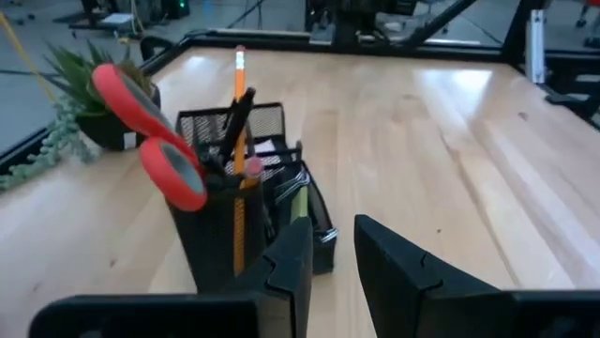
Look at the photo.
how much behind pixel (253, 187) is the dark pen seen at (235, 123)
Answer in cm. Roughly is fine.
The gap is 4 cm.
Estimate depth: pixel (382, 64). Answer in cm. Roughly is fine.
65 cm, roughly.
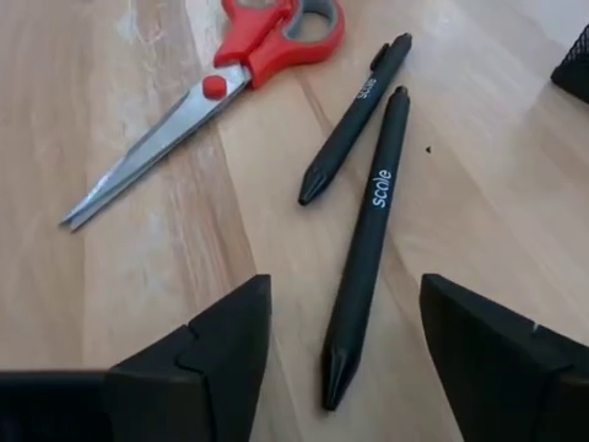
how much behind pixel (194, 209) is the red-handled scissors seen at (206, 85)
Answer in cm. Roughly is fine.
The gap is 3 cm.
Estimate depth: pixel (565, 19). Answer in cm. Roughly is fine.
28 cm, roughly.
